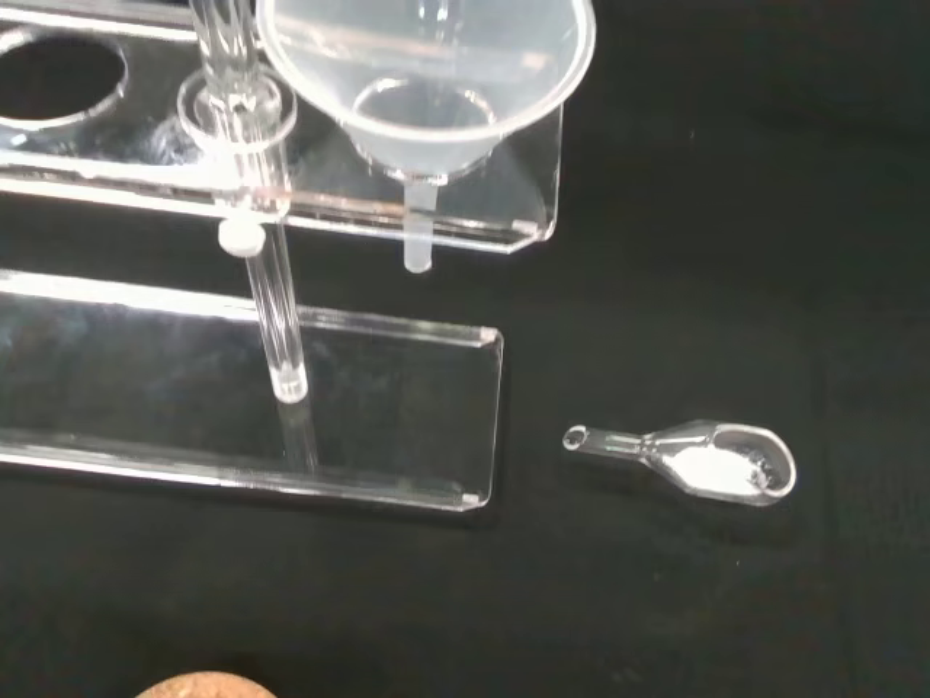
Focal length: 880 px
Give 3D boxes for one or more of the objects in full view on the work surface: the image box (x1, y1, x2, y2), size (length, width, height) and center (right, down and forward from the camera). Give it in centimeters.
- glass weighing scoop: [562, 420, 796, 506]; [10.4, 3.0, 2.5]; [10.0, 4.9, 41.2] cm

